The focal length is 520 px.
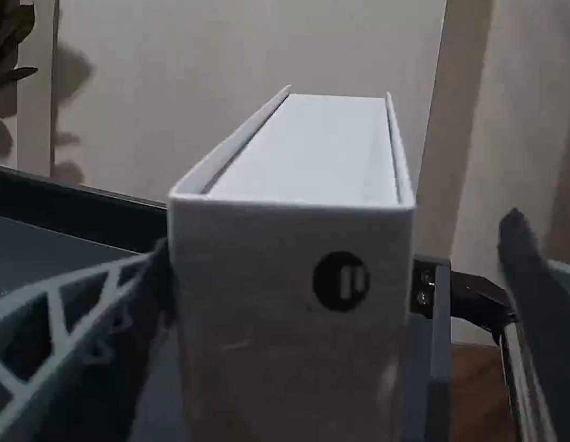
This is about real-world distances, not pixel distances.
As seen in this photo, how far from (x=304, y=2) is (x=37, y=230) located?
1.056 metres

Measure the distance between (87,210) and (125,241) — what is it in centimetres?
5.0

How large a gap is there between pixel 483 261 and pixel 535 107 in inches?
21.40

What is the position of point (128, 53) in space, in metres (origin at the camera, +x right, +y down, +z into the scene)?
(-0.542, -0.547, 1.725)

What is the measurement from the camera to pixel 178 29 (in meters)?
1.656

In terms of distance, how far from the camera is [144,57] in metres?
1.717

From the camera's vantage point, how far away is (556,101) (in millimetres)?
1494

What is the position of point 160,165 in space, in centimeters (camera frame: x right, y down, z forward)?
(-44.1, -18.1, 184.3)

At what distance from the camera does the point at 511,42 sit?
1.461 m

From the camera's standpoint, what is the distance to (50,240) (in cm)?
54.0

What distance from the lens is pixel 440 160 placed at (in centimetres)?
163.5

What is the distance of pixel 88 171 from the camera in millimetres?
1914

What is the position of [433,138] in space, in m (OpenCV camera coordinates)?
(0.471, -0.244, 1.616)

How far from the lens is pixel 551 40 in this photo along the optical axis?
1432 mm

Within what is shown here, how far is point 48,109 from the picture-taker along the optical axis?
182.3cm

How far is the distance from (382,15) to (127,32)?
885mm
